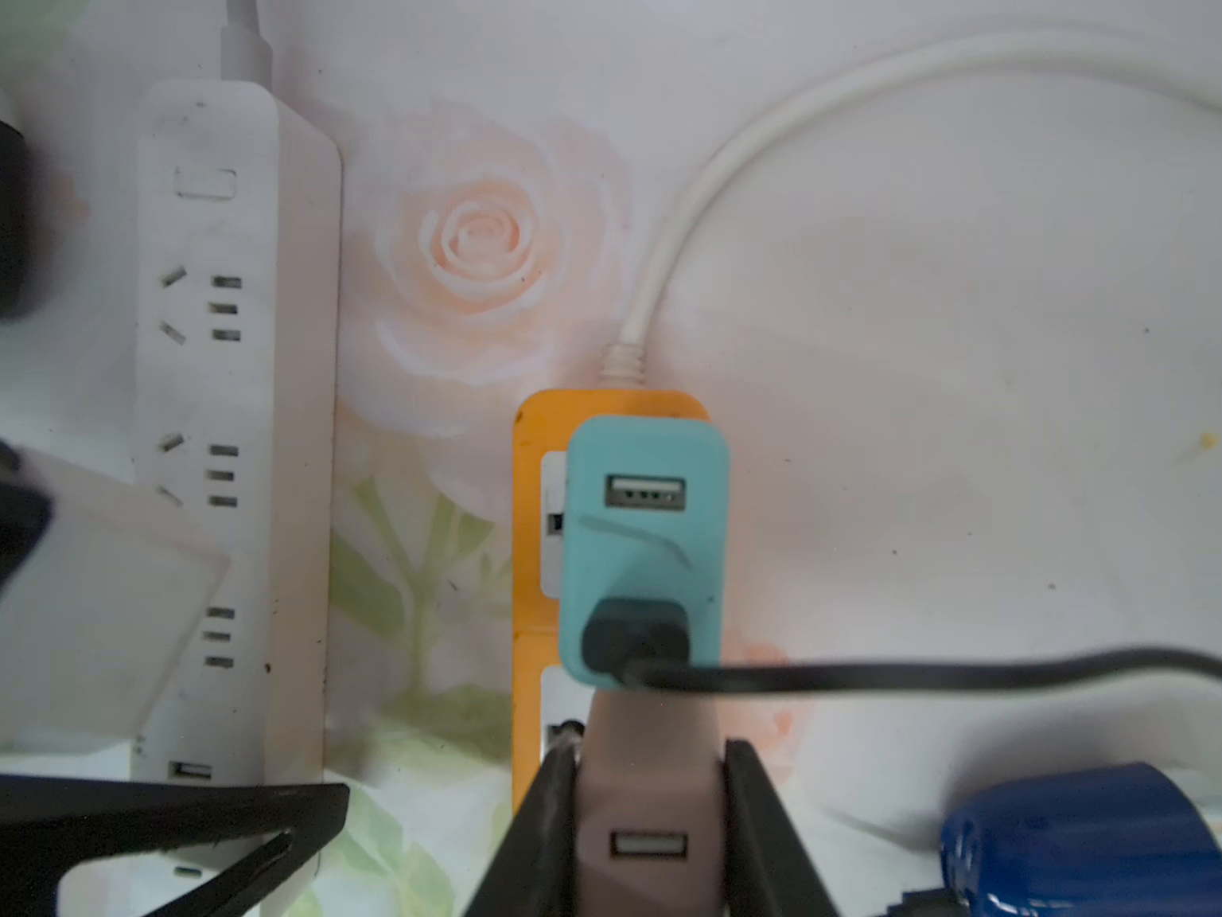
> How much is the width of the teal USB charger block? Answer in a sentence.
My estimate is 3.0 cm.
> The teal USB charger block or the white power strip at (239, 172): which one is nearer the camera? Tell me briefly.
Looks like the teal USB charger block.
